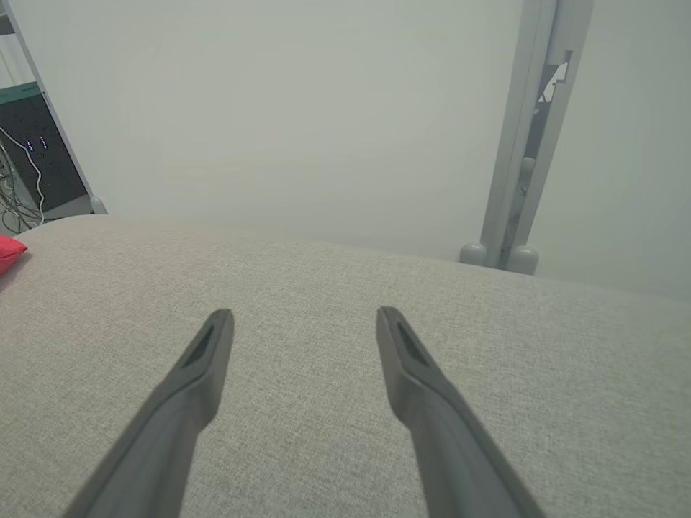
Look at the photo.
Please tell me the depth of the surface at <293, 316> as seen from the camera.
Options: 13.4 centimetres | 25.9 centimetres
25.9 centimetres
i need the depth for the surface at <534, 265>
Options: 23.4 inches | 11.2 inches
23.4 inches
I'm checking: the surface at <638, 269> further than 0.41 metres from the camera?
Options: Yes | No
Yes
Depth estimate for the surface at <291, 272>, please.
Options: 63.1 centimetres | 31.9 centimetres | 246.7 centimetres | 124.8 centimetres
31.9 centimetres
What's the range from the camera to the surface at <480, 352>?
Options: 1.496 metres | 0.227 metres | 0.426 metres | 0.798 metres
0.227 metres
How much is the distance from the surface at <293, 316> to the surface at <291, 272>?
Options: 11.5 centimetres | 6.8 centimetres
6.8 centimetres
